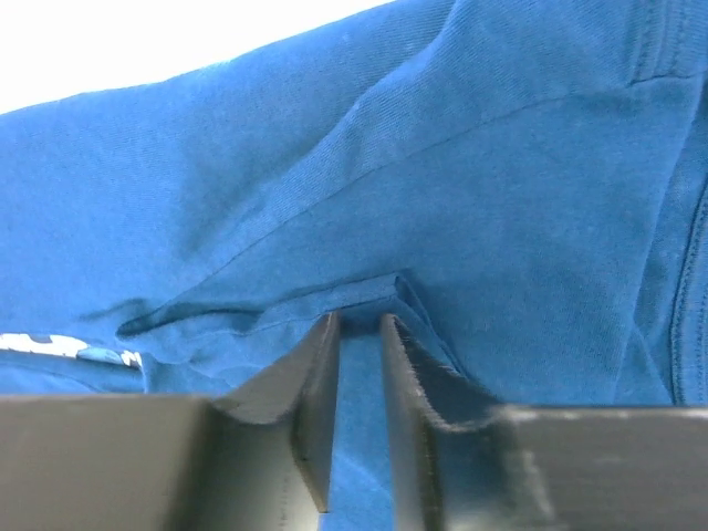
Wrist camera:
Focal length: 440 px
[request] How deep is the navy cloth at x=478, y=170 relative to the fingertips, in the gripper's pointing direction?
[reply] 0.022m
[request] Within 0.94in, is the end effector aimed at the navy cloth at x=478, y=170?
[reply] no
